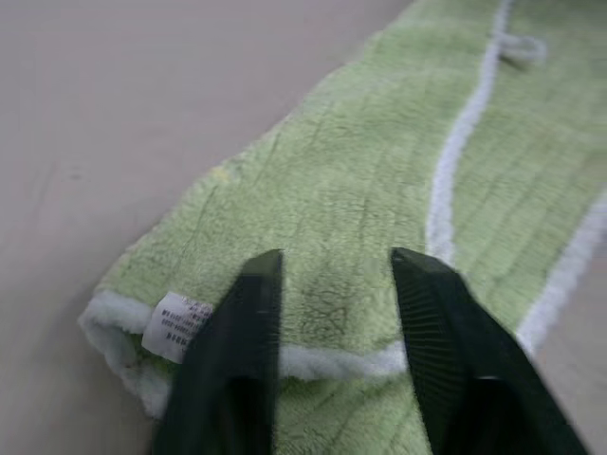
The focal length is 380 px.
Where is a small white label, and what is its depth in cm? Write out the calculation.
Position in the image: (175, 324)
Endpoints: (155, 354), (191, 299)
Size in the image = √((191 − 155)² + (354 − 299)²) = 66 px
Real size ≈ 1.8 cm
Distance = focal length × real size / size in the image = 380 × 1.8 / 66 = 10.4 cm
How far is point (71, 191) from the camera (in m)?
0.15
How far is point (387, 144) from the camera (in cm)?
15.3
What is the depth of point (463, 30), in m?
0.19
